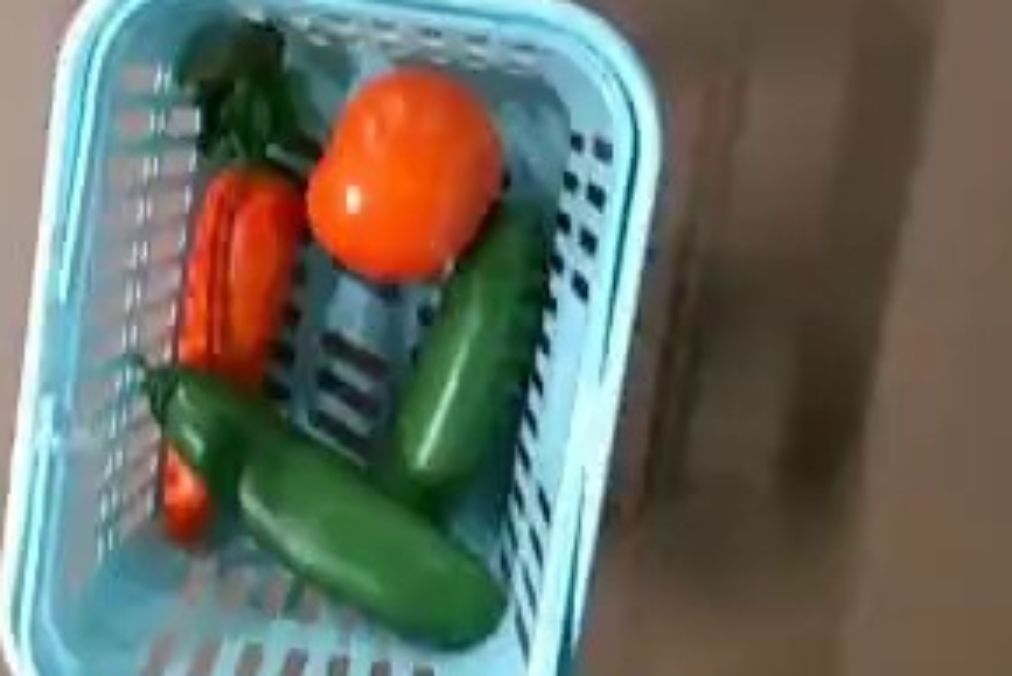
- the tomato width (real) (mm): 68
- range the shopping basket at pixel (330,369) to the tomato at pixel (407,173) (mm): 123
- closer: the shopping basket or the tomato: tomato
